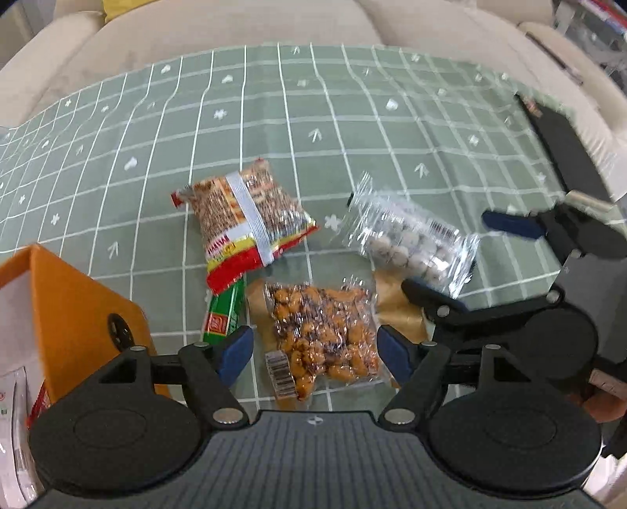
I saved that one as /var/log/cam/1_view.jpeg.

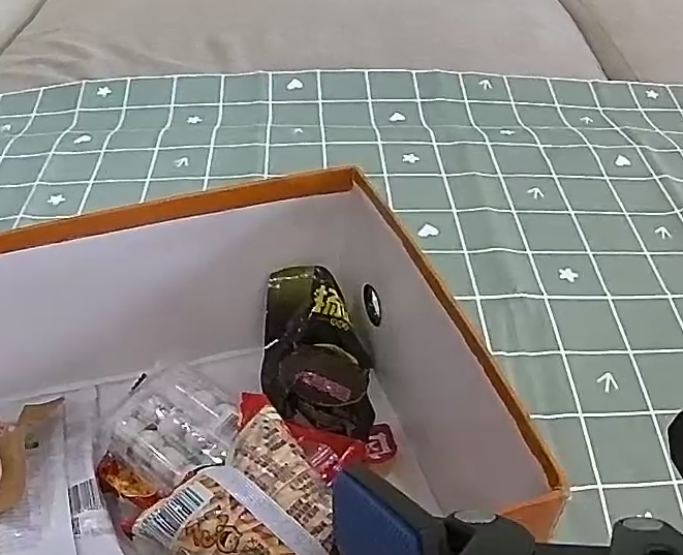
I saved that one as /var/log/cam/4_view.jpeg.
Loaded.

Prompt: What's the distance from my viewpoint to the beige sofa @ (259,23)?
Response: 82.9cm.

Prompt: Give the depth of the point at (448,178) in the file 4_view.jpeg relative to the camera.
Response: 60.9cm.

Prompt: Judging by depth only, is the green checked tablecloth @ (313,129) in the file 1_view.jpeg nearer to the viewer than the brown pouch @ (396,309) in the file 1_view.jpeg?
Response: No.

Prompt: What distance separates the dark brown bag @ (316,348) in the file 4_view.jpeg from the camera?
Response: 41.1cm.

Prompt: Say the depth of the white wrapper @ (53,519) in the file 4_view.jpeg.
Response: 32.5cm.

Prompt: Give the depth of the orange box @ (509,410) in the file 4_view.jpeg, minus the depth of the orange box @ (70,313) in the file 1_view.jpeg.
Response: 18.4cm.

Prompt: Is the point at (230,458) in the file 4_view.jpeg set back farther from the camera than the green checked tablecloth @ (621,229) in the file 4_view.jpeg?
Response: No.

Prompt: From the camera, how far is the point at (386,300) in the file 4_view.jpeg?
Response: 39.6cm.

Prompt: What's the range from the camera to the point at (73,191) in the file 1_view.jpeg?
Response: 22.6cm.

